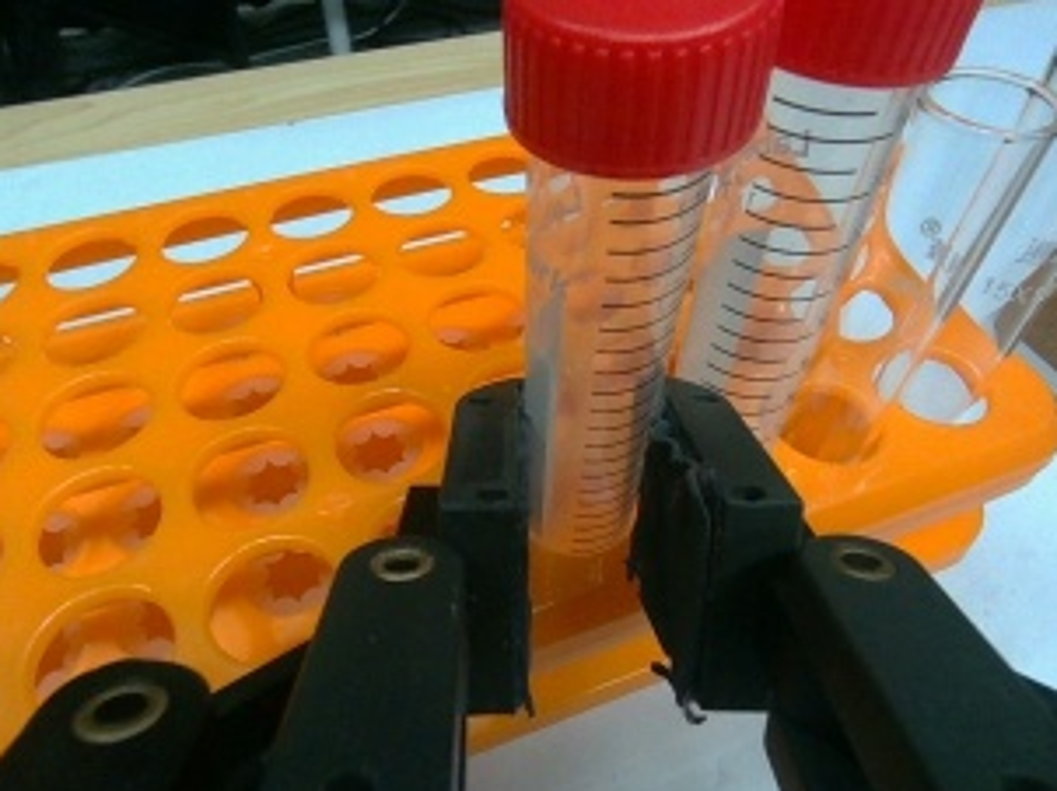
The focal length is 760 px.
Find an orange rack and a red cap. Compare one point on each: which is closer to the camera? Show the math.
Orange rack: pixel (113, 407), depth ≈ 13.2 cm
Red cap: pixel (635, 78), depth ≈ 5.0 cm
Comparison: 5.0 < 13.2
Closer: red cap
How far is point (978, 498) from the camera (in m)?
0.125
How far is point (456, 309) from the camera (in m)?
0.146
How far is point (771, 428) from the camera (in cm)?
9.4
